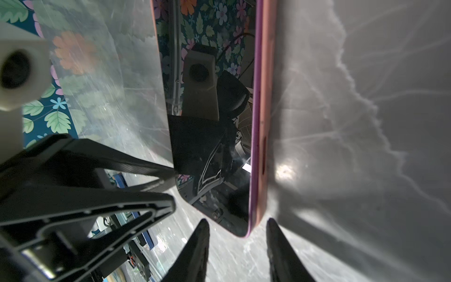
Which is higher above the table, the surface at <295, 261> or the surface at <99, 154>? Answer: It's the surface at <99, 154>.
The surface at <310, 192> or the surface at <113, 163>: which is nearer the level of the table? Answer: It's the surface at <310, 192>.
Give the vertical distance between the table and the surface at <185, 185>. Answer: Its height is 1.8 centimeters.
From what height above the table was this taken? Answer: It's 7.3 centimeters up.
